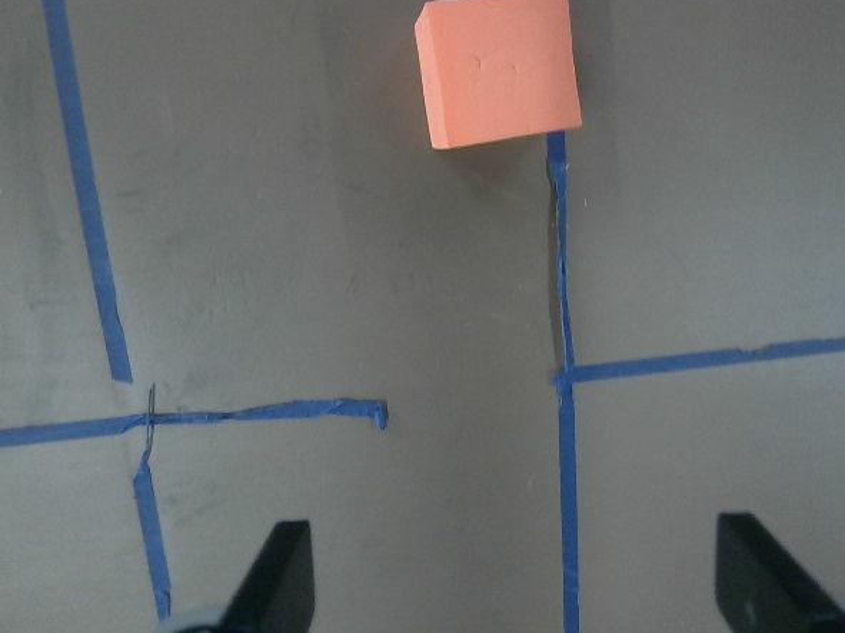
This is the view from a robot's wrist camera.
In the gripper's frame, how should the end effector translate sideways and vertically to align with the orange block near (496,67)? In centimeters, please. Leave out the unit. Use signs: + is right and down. 0.3, -14.1
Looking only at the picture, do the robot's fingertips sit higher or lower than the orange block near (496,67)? lower
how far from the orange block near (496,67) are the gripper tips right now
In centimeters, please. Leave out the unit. 19.4
